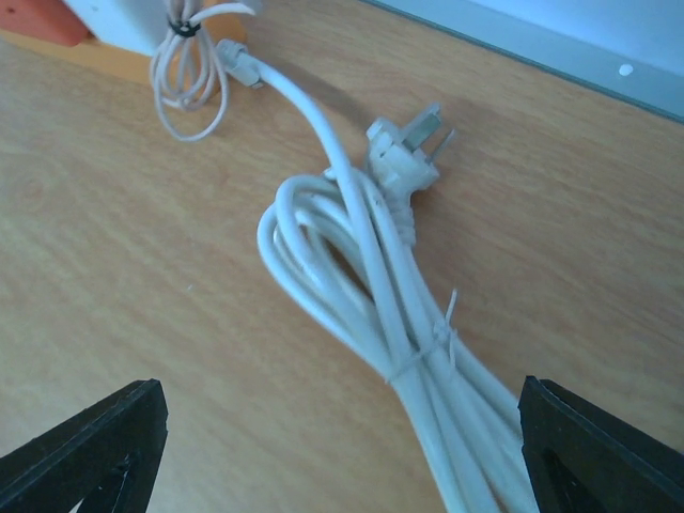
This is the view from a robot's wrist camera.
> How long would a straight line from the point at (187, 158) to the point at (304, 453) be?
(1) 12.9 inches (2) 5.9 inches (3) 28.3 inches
2
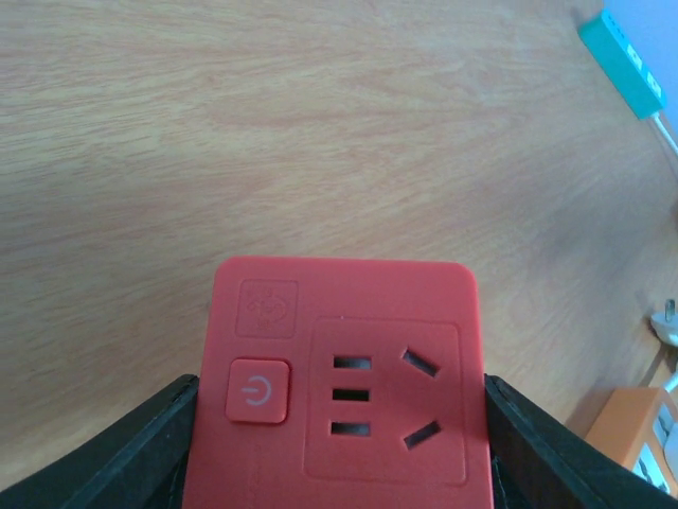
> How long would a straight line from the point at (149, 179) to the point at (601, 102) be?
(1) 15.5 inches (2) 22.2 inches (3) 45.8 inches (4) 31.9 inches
2
